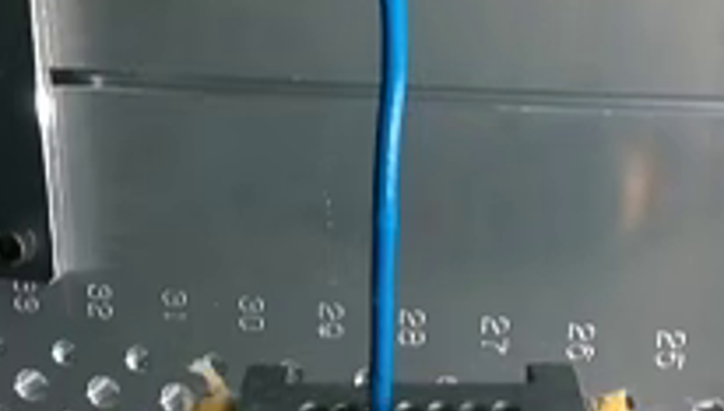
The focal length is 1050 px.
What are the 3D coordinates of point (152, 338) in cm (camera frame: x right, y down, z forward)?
(-5.3, 3.4, 26.6)

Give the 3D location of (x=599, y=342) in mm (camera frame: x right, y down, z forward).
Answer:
(55, 32, 241)

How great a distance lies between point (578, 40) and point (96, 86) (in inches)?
4.41

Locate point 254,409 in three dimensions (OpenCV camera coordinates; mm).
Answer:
(-12, 24, 121)

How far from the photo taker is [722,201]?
22.8cm

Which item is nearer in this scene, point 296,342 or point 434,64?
point 434,64

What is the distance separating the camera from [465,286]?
245 mm

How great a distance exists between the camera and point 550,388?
0.124 m

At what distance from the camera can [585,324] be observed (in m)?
0.241

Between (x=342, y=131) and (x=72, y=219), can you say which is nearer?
(x=342, y=131)

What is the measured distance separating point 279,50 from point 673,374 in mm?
116

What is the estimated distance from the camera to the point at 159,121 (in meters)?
0.253

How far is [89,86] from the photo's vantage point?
0.837 feet

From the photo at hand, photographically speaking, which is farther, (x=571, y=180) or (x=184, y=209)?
(x=184, y=209)

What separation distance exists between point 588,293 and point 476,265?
0.026 metres

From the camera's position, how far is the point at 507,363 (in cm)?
24.7

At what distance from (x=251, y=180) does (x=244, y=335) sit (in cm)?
3.9

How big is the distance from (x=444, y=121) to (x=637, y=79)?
0.139 feet

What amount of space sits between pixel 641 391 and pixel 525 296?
35 mm

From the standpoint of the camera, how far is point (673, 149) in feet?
0.747

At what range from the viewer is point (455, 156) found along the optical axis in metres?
0.239
